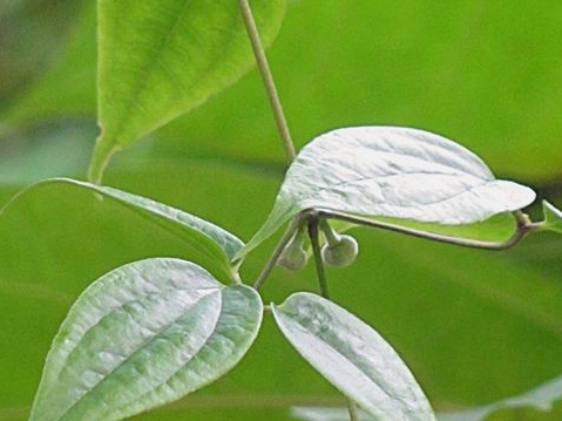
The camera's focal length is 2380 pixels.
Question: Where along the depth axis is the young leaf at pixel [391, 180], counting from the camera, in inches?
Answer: About 19.7 inches.

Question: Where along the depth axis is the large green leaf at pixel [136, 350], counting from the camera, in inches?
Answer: About 18.6 inches.

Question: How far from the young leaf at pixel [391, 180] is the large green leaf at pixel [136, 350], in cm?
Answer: About 6.8 centimetres.

